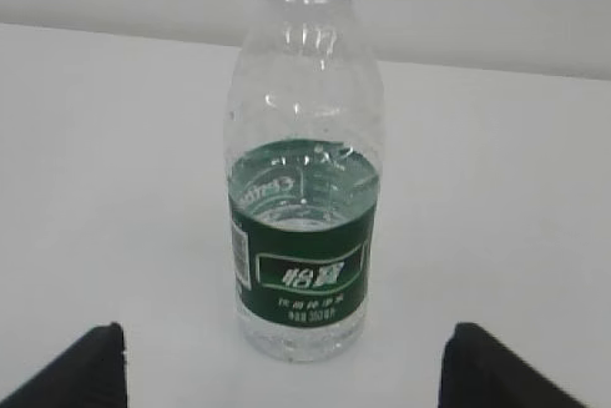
tip-to-bottle at (301, 127) offset (mm; count right and down and forward as positive):
+8, -22, +79
